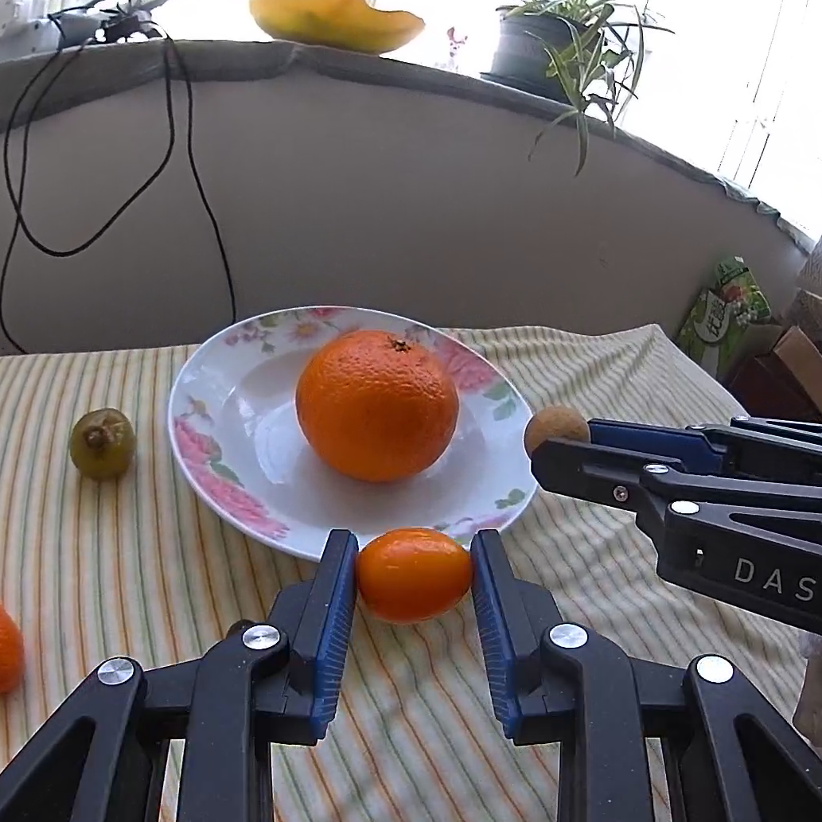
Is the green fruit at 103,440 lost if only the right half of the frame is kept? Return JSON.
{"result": "yes"}
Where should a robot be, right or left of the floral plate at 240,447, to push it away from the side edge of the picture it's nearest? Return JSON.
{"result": "left"}
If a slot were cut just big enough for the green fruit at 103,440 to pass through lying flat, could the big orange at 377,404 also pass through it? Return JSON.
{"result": "no"}
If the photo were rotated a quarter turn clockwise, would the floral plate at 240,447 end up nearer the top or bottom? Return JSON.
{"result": "top"}
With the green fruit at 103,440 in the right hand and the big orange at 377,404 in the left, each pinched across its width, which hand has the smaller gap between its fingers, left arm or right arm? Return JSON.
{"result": "right arm"}
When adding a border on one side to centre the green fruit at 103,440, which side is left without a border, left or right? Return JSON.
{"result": "right"}
